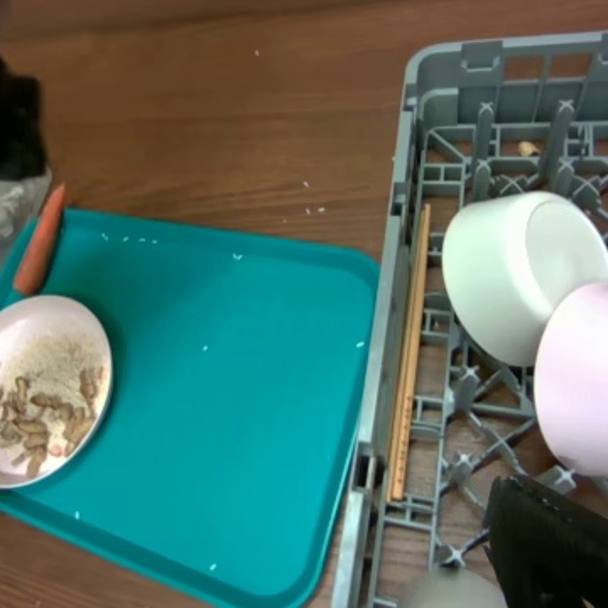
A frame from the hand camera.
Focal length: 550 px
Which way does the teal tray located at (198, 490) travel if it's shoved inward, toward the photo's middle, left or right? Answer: Right.
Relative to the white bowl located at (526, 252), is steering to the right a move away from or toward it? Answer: Toward.
